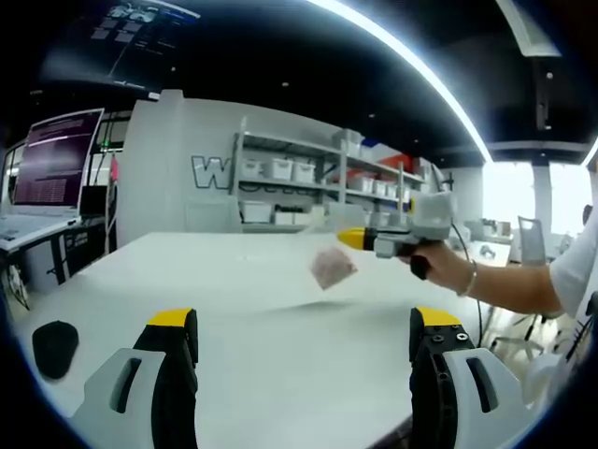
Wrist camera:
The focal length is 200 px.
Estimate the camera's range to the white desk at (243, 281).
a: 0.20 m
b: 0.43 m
b
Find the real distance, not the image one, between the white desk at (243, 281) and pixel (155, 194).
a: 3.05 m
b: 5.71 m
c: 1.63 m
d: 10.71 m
a
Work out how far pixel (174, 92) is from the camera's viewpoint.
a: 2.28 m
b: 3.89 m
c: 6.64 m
a
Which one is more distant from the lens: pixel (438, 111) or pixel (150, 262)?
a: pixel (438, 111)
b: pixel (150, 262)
a
